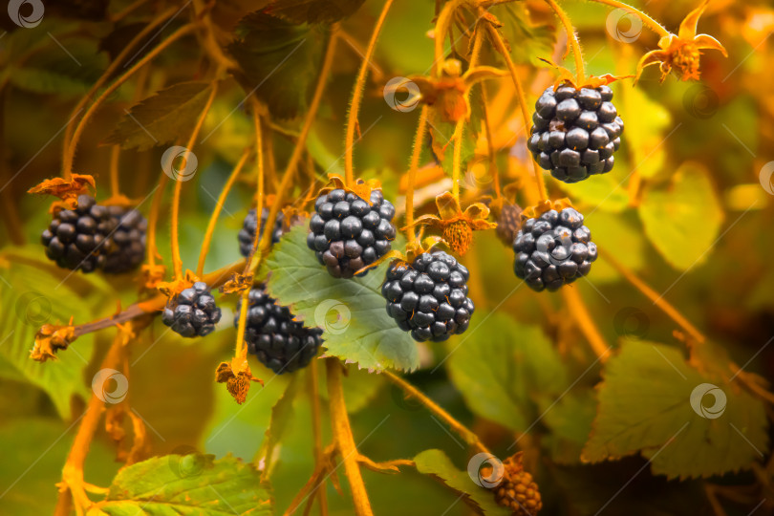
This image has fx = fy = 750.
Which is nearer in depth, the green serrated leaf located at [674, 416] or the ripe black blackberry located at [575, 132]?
the ripe black blackberry
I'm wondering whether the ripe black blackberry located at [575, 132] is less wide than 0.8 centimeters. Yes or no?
no
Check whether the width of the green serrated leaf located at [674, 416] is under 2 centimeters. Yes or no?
no
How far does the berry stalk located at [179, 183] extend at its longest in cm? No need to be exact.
5 centimeters
